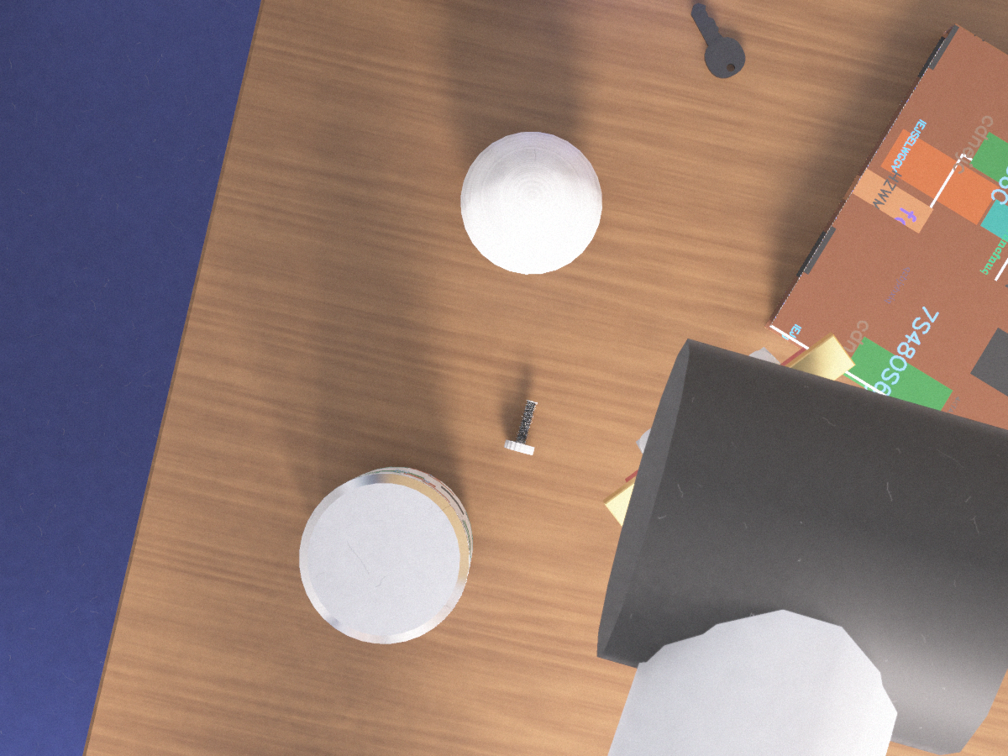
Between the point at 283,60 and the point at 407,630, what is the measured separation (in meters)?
0.295

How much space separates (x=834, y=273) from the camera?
0.978m

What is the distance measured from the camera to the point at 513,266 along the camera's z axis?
96.2 cm

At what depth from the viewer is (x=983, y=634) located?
1.988 ft

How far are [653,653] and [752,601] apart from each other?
0.039 m

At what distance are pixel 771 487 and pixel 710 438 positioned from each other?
0.076ft

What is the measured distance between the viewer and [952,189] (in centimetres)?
97.9

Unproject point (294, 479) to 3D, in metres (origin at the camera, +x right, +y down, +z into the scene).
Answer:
(-0.102, 0.049, 1.004)

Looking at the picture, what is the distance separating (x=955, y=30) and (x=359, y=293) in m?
0.311

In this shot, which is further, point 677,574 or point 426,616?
point 426,616

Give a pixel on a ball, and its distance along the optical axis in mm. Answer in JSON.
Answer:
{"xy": [531, 202], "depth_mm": 939}

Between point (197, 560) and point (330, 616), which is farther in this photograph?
point (197, 560)

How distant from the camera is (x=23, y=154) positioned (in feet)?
5.675

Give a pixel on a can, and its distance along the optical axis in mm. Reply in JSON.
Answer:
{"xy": [386, 554], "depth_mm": 894}

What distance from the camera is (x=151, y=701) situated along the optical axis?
1.003 meters

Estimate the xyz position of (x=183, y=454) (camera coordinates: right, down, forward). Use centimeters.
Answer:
(-15.6, 3.7, 100.4)

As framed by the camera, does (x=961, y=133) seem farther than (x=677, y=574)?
Yes

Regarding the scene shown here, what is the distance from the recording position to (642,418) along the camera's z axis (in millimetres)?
1005

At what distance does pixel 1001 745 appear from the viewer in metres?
1.002
